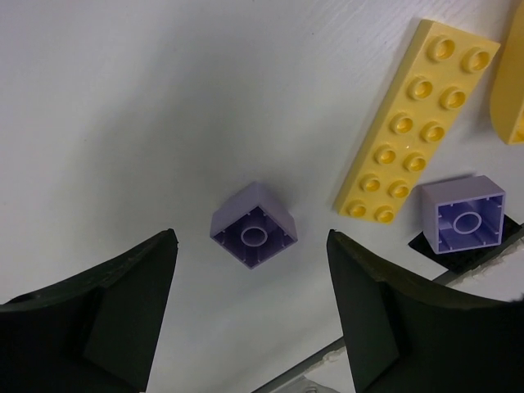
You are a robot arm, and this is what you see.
(1) Along the horizontal axis, is the long yellow plate at x=417, y=123 right of the end effector?
Solution: yes
(2) Which horizontal direction does the long yellow plate at x=417, y=123 take toward the purple lego at x=255, y=225 in this image, right or left?
Solution: left
(3) With respect to the long yellow plate at x=417, y=123, does the purple lego at x=255, y=225 appear down or up in the frame?
Solution: down
